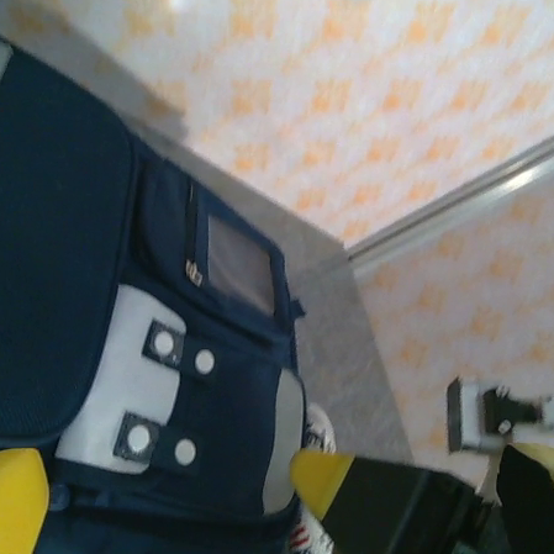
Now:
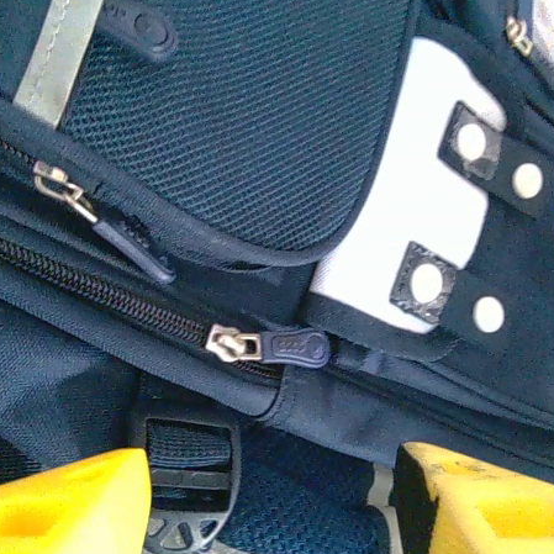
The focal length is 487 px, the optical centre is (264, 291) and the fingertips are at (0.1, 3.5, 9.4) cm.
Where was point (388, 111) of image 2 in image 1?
[103, 333]
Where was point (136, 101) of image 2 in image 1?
out of view
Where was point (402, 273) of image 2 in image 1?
[121, 434]
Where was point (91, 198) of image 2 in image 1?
out of view
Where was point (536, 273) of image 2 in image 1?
[215, 419]
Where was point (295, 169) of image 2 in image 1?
[38, 384]
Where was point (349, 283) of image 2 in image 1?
[82, 448]
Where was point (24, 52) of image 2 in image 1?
out of view
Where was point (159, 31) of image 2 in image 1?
out of view
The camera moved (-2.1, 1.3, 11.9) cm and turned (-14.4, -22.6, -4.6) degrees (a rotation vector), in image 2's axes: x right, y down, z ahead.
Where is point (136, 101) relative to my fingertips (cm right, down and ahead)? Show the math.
Match in image 1: out of view, so can't triangulate
Depth by eye ≈ 11.9 cm
Right of the camera = (x - centre x) × depth / focal length = (136 - 264) × 11.9 / 487 = -3.1 cm
Down from the camera = (y - centre y) × depth / focal length = (101 - 291) × 11.9 / 487 = -4.6 cm
Offset = (right, down, depth) - fingertips = (-3.1, -4.6, 11.9) - (0.1, 3.5, 9.4) = (-3.2, -8.1, 2.5) cm
Between the fingers? no
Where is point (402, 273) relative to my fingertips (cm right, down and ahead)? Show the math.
Match in image 1: (121, 434)
Lens distortion: small
Without the rotation = (121, 434) rotated by (14.4, 22.6, 4.6) degrees = (314, 300)
Disparity in x = 314 - 402 = -88 px
Pixels from centre = 314 - 264 = 50 px
Depth = (focal length × move right - pixels from centre × move ahead) / disparity = (487 × (-2.1) - 50 × 11.9) / (-88) = (-1022.7 - 595) / (-88) = -1617.7 / (-88) = 18.4 cm
Right of the camera = (x - centre x) × depth / focal length = (402 - 264) × 18.4 / 487 = 5.2 cm
Down from the camera = (y - centre y) × depth / focal length = (273 - 291) × 18.4 / 487 = -0.7 cm
Offset = (right, down, depth) - fingertips = (5.2, -0.7, 18.4) - (0.1, 3.5, 9.4) = (5.1, -4.2, 9.0) cm
Between the fingers? no
